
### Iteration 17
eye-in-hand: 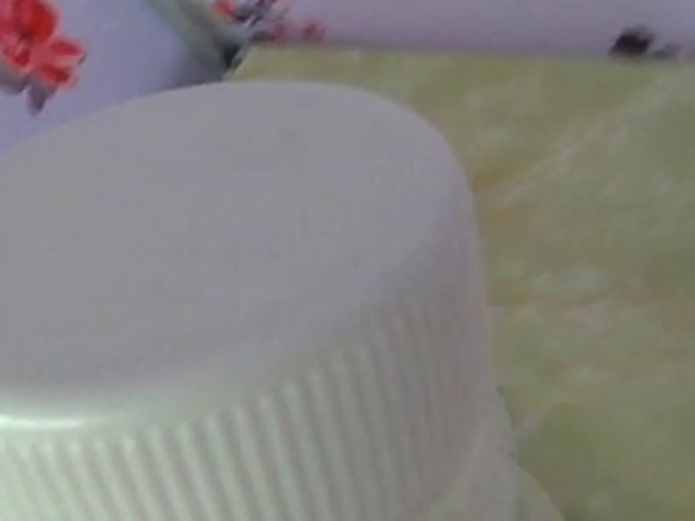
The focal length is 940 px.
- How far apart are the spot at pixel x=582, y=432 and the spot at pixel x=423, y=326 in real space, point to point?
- 0.443 metres
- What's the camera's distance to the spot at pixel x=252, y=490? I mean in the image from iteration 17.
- 0.061 metres
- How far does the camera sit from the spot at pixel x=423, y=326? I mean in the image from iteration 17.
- 0.066 metres

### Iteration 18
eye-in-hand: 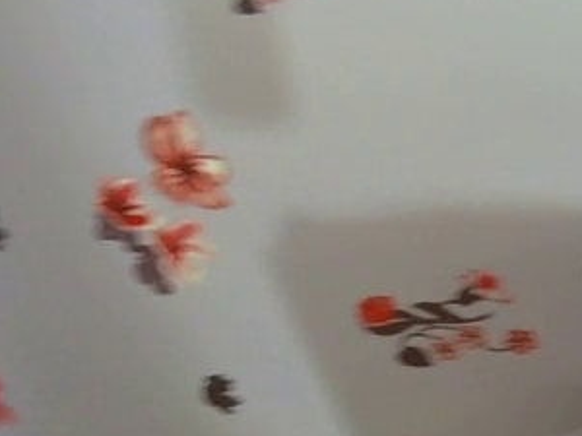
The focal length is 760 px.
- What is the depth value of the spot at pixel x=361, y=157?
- 0.453 metres
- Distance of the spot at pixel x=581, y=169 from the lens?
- 0.403 metres
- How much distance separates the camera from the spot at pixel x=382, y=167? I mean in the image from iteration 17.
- 0.073 metres
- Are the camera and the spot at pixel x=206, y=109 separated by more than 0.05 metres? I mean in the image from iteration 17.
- yes

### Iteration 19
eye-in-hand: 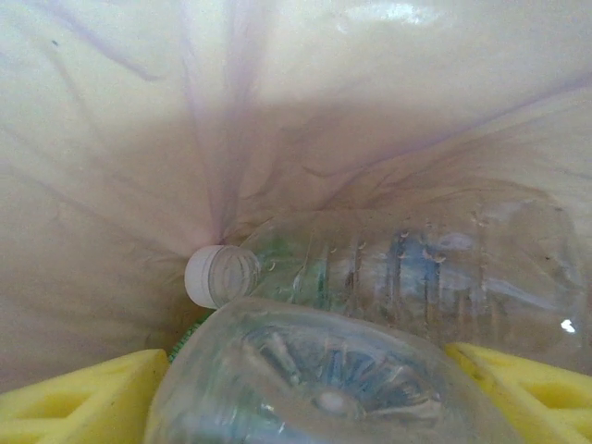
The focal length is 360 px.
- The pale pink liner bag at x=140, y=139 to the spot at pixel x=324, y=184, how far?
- 0.072 metres
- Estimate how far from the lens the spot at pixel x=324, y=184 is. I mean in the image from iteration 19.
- 0.147 metres
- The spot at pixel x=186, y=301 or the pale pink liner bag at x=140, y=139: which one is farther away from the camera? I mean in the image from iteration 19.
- the spot at pixel x=186, y=301
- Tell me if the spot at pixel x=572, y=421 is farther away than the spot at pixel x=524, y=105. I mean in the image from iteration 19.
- no
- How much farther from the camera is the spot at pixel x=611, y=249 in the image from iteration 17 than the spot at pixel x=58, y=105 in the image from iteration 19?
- 0.454 metres
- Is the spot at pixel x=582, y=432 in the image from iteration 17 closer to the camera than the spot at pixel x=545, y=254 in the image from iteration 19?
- no
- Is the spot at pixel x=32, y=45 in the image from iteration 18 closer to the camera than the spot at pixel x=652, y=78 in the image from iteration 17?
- yes
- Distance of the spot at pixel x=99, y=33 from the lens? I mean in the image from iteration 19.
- 0.071 metres
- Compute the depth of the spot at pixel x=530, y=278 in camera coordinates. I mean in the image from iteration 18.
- 0.448 metres
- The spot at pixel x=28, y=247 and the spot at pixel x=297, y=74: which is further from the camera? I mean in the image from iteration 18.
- the spot at pixel x=28, y=247
